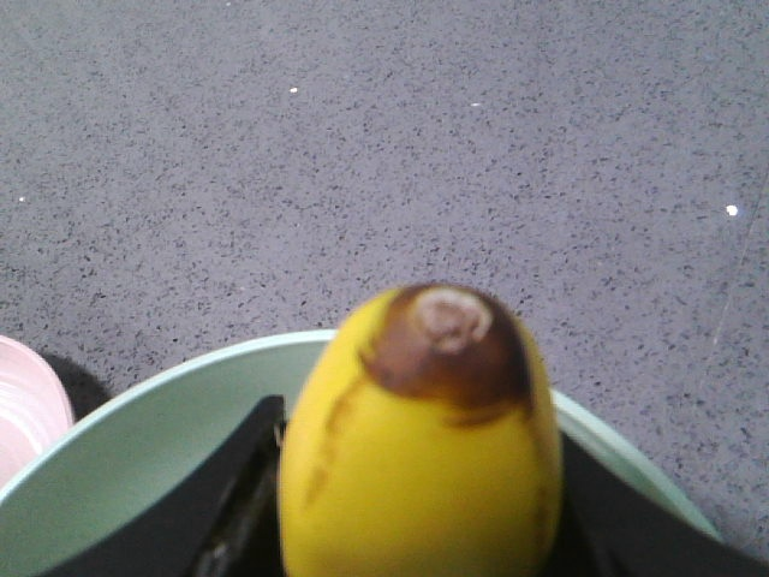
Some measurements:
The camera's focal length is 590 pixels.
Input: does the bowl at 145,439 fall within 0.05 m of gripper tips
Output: Nope.
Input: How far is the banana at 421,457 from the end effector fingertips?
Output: Distance is 4.8 cm.
